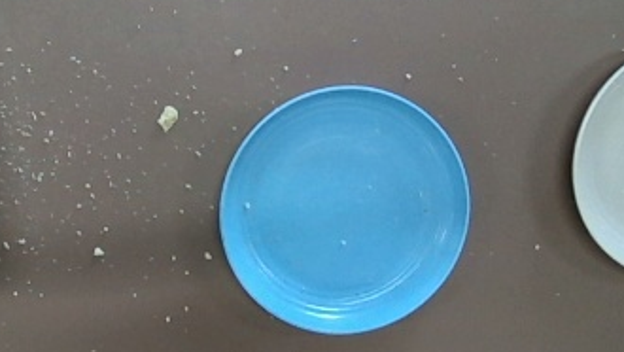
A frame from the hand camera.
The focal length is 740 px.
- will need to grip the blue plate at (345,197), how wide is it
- The blue plate at (345,197): about 197 millimetres.
